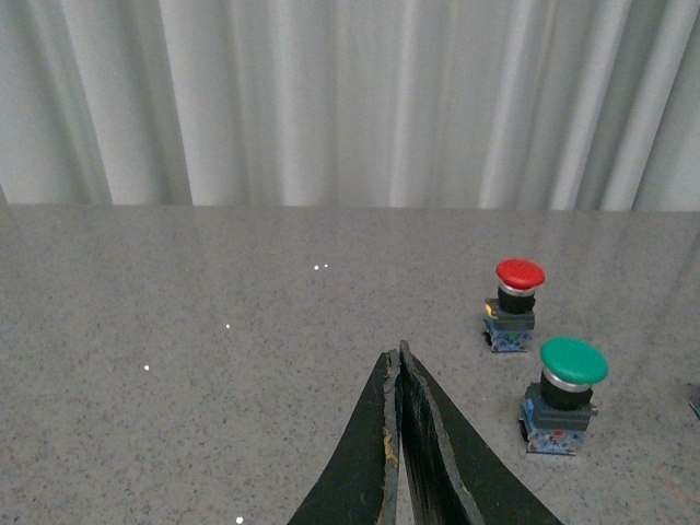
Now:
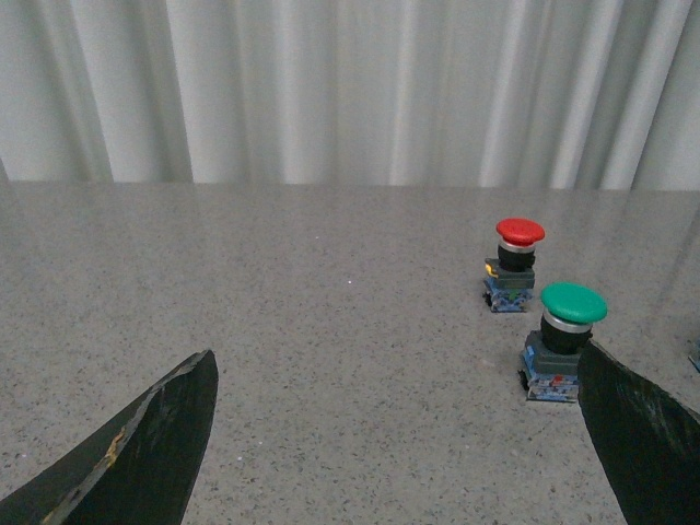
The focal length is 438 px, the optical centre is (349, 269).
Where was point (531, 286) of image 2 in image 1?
[531, 327]
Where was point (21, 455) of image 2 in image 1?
[20, 518]
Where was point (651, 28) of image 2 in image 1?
[651, 52]
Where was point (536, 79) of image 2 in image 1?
[536, 101]
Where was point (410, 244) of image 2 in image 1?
[410, 274]
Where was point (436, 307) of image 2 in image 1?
[436, 347]
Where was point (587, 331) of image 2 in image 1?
[587, 390]
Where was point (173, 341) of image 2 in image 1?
[172, 387]
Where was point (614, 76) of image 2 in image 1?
[614, 98]
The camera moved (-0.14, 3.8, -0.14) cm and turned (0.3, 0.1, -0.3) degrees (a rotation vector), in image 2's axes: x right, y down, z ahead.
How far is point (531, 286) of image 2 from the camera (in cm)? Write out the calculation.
Same point in image 1: (531, 327)
Lens distortion: small
Corrected for the turn = (531, 327) rotated by (-0.3, -0.1, 0.3) degrees = (530, 330)
Disparity in y = 330 - 286 = 44 px
Pixels from centre = 330 - 269 = 61 px
Depth = (focal length * move down - pixels from centre * move ahead) / disparity = (438 * 3.8 - 61 * (-0.14)) / 44 = (1664.4 - (-8.54)) / 44 = 1672.94 / 44 = 38.0 cm
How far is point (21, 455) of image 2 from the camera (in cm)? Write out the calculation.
Same point in image 1: (20, 518)
Lens distortion: small
Corrected for the turn = (20, 518) rotated by (-0.3, -0.1, 0.3) degrees = (17, 520)
Disparity in y = 520 - 455 = 65 px
Pixels from centre = 520 - 269 = 251 px
Depth = (focal length * move down - pixels from centre * move ahead) / disparity = (438 * 3.8 - 251 * (-0.14)) / 65 = (1664.4 - (-35.14)) / 65 = 1699.54 / 65 = 26.1 cm
